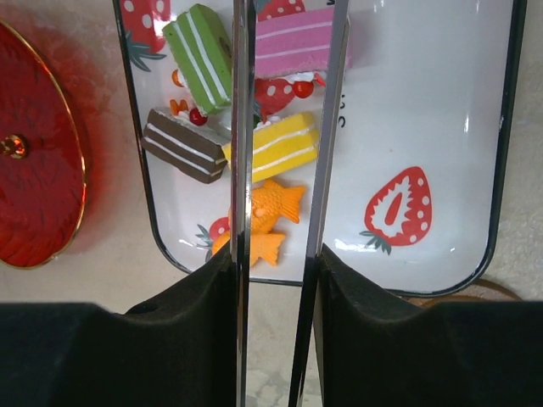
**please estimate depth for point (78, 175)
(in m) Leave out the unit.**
0.323

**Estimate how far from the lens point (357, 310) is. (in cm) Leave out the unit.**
6.8

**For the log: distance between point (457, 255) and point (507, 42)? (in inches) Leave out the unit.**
5.4

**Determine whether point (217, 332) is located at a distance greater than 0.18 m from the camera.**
No

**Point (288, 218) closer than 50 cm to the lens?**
Yes

